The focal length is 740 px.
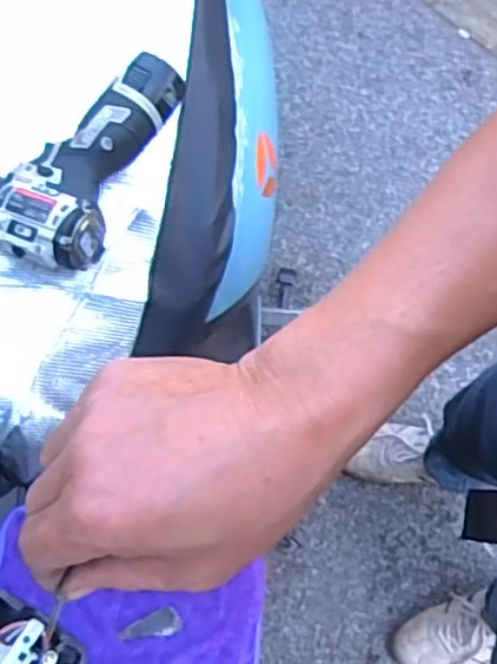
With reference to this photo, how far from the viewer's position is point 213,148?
2.295ft

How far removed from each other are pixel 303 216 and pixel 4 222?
3.140 ft

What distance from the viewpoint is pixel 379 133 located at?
1.547 m

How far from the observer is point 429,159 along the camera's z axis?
151.3 centimetres

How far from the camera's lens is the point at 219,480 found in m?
0.262

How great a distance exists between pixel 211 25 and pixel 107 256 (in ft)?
0.805

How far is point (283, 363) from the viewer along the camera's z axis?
281 millimetres

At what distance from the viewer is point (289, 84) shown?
1602mm

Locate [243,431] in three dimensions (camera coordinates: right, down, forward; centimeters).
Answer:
(-0.2, 3.6, 26.9)

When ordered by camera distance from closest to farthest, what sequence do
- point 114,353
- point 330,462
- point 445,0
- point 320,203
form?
point 330,462 < point 114,353 < point 320,203 < point 445,0

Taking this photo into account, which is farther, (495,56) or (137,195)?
(495,56)

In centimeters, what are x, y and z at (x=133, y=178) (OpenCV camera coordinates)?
(-10.2, -13.6, 65.8)

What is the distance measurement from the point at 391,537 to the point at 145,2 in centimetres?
92.0

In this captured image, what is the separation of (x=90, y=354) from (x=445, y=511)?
0.852m

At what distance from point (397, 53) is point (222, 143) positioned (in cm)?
106.1

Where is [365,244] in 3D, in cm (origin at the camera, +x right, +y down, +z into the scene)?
(23.4, -17.4, 146.6)

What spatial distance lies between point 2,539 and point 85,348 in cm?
44.7

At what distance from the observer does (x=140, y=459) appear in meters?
0.262

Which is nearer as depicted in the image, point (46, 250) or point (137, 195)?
point (46, 250)

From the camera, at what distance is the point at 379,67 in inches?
62.95

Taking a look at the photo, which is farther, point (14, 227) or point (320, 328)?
point (14, 227)

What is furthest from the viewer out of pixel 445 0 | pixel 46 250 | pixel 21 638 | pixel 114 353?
pixel 445 0

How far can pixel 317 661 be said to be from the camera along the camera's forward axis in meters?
1.210
